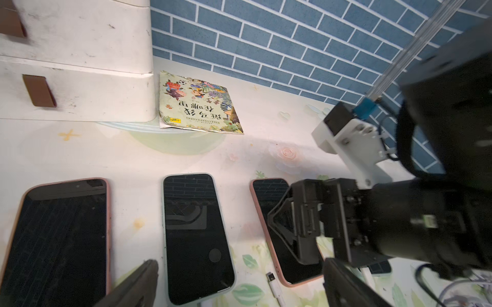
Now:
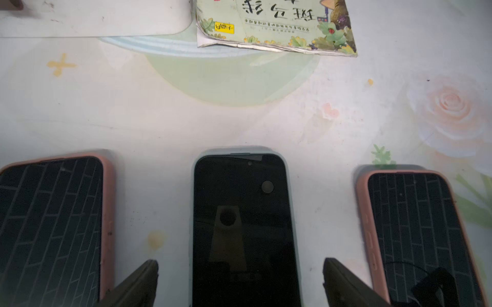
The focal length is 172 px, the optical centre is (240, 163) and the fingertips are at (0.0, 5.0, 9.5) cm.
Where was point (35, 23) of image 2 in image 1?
[56, 113]
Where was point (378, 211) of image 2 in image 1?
[259, 195]
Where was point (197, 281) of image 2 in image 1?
[168, 236]
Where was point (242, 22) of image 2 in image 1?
[185, 118]
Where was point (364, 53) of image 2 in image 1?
[247, 133]
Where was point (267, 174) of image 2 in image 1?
[203, 183]
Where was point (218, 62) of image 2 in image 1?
[173, 135]
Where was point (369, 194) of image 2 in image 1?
[254, 188]
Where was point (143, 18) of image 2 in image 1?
[128, 114]
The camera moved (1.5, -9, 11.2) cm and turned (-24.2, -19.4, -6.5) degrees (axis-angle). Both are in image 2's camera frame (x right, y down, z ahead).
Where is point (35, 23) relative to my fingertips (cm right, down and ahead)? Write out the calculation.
In image 1: (56, 113)
Lens distortion: small
Without the rotation = (56, 113) rotated by (24.2, 19.4, 6.5) degrees = (134, 27)
Parallax in x = 134 - 35 = 99 px
Pixels from centre = 134 - 240 = -106 px
Depth = (focal length × move right - pixels from centre × move ahead) / parallax = (172 × 1.5 - (-106) × 11.2) / 99 = (258 - (-1187.2)) / 99 = 1445.2 / 99 = 14.6 cm
Right of the camera ≈ -17.3 cm
Down from the camera ≈ -11.2 cm
From the fingertips = (right, down, depth) - fingertips = (-17.3, -11.2, 14.6) - (0.0, 5.0, 9.5) = (-17.3, -16.2, 5.1) cm
Is that point where the fingertips would close? no
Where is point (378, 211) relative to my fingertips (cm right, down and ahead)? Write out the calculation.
In image 1: (259, 195)
Lens distortion: small
Without the rotation = (259, 195) rotated by (24.2, 19.4, 6.5) degrees = (324, 126)
Parallax in y = 126 - 211 = -85 px
Pixels from centre = 126 - 163 = -37 px
Depth = (focal length × move down - pixels from centre × move ahead) / parallax = (172 × (-9) - (-37) × 11.2) / (-85) = (-1548 - (-414.4)) / (-85) = -1133.6 / (-85) = 13.3 cm
Right of the camera ≈ 10.7 cm
Down from the camera ≈ 3.4 cm
From the fingertips = (right, down, depth) - fingertips = (10.7, 3.4, 13.3) - (0.0, 5.0, 9.5) = (10.7, -1.6, 3.8) cm
Is that point where the fingertips would close? no
